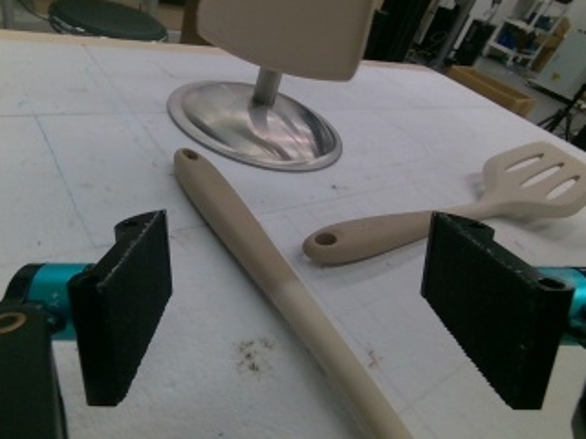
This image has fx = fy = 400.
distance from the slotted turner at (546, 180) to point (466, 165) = 7.2 centimetres
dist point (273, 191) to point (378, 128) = 19.0 centimetres
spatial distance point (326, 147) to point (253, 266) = 16.9 centimetres
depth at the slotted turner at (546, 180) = 35.0 centimetres
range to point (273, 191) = 26.1 centimetres
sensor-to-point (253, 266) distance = 18.5 centimetres
